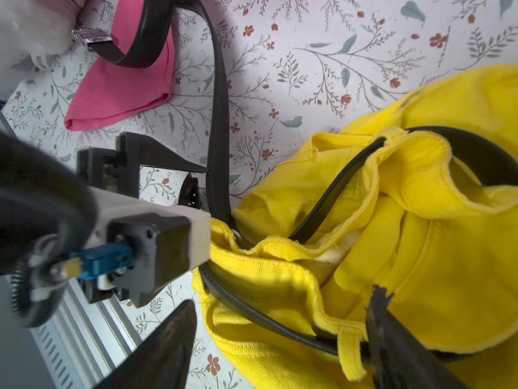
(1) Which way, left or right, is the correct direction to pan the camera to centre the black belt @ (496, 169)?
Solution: right
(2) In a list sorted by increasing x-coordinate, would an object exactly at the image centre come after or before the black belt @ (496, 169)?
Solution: before
